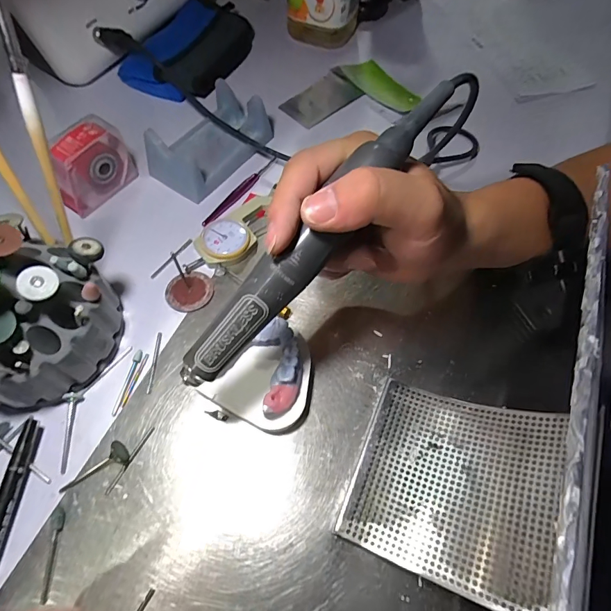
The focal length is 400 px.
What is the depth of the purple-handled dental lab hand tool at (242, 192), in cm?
34.6
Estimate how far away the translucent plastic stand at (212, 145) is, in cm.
35.7
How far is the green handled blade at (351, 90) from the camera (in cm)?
41.2
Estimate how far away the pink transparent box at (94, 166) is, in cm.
32.9
